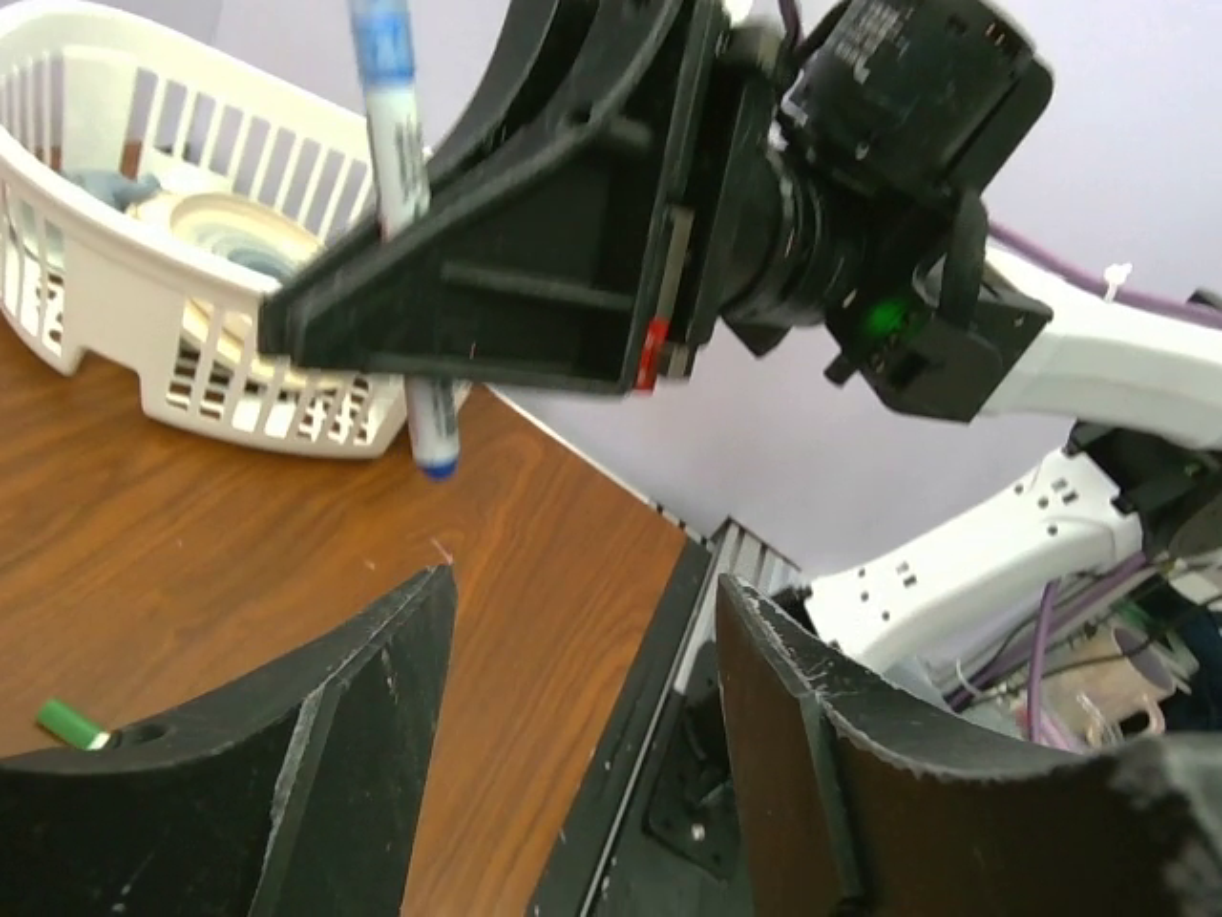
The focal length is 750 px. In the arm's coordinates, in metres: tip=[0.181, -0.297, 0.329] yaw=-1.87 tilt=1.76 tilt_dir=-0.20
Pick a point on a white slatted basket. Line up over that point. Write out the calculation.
White slatted basket: at (115, 287)
Where the gripper would land: below the image
Gap right in the image ≈ -0.226 m
Gap up in the image ≈ 0.315 m
Image right, in the arm's axes = (cos(yaw), sin(yaw)) = (cos(-1.87), sin(-1.87)) = (-0.295, -0.956)
Image up, in the arm's axes = (-sin(yaw), cos(yaw)) = (0.956, -0.295)
Move = gap right × image right + gap up × image up = -0.226 × (-0.295, -0.956) + 0.315 × (0.956, -0.295) = (0.368, 0.123) m
Goal = tip + move = (0.181, -0.297) + (0.368, 0.123) = (0.549, -0.174) m
Length of the move = √(0.368² + 0.123²) = 0.388 m
Lined up to begin with (within 0.02 m)? 0.388 ≥ 0.02, so no
